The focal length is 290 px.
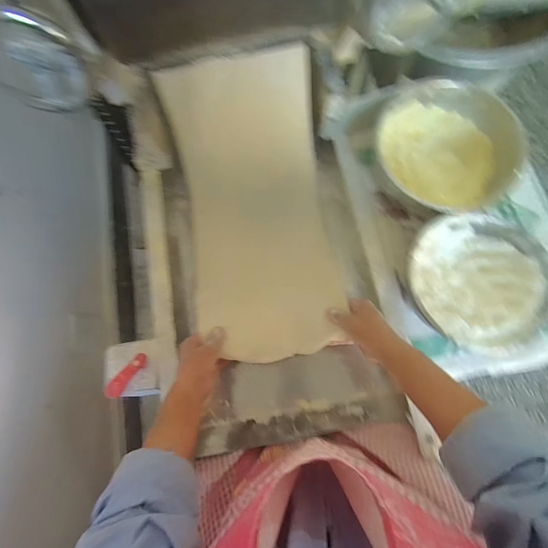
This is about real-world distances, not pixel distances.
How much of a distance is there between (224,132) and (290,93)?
0.14m

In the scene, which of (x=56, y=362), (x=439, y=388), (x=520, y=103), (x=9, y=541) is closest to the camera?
(x=439, y=388)

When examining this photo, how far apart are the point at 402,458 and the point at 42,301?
0.74 meters

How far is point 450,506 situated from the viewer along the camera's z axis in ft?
1.25

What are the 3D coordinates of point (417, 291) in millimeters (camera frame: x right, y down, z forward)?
(225, 29, 464)

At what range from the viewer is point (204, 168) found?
0.59 m

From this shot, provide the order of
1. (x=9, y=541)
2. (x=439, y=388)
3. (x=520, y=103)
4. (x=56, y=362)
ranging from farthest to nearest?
(x=520, y=103), (x=56, y=362), (x=9, y=541), (x=439, y=388)

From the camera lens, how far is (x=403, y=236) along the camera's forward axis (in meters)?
0.58

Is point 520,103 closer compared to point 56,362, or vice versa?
point 56,362

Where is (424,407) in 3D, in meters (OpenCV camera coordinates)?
(0.190, 0.169, 0.367)

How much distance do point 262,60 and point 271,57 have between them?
0.02 metres

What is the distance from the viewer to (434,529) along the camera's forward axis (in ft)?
0.74

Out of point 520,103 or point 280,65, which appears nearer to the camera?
point 280,65

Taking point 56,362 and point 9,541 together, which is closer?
point 9,541

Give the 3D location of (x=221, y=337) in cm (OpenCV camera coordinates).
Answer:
(-8.7, 10.6, 47.5)

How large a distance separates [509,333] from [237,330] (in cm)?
43.5

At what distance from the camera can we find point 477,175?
0.57m

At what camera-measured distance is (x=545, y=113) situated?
1.28 m

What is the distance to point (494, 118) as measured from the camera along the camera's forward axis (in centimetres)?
54.6

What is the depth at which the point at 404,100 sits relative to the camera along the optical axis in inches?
22.34

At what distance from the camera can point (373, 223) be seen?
0.56 metres

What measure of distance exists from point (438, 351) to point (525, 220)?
0.31m

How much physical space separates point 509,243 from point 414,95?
32.0cm
